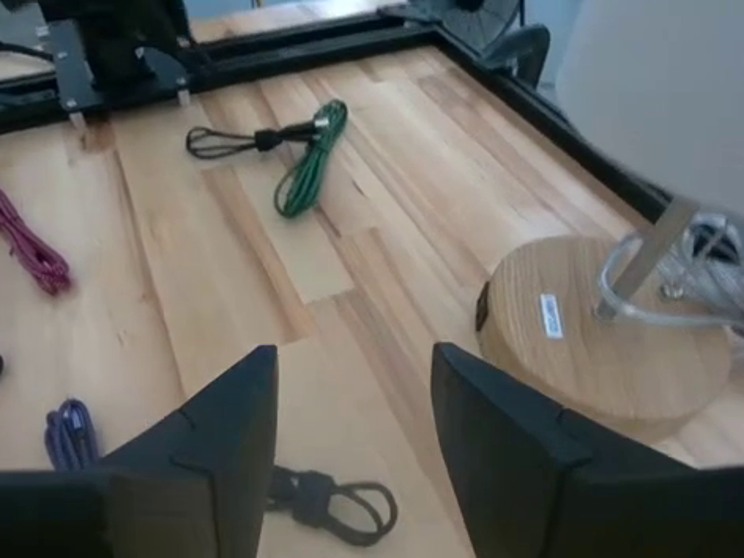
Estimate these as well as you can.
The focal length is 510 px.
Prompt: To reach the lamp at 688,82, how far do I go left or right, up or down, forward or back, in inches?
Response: 4.3 inches right, 2.2 inches up, 3.0 inches forward

